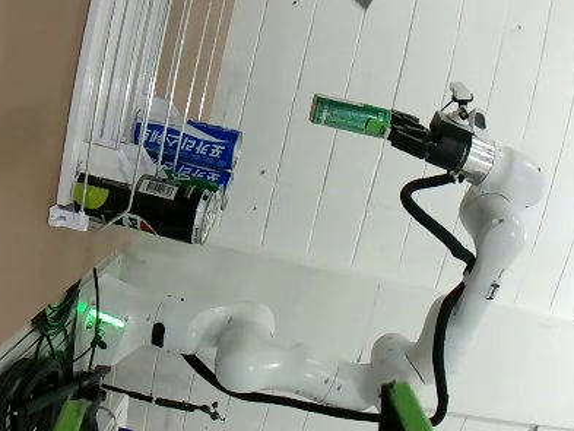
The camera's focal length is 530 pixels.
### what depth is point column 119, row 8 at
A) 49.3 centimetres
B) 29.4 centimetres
A) 49.3 centimetres

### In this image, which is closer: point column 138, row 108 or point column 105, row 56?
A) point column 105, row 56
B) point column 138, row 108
A) point column 105, row 56

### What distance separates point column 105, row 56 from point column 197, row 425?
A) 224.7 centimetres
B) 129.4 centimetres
A) 224.7 centimetres

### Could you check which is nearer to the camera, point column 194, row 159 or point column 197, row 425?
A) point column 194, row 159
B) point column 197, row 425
A) point column 194, row 159

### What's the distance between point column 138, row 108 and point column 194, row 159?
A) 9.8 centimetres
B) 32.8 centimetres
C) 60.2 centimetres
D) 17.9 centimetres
A) 9.8 centimetres

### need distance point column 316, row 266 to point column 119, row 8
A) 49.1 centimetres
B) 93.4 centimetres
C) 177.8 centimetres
C) 177.8 centimetres

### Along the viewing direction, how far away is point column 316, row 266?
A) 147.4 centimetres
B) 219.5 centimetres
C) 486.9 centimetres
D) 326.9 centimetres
B) 219.5 centimetres

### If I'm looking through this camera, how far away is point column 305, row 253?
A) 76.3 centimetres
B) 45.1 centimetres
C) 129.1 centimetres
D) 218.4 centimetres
D) 218.4 centimetres

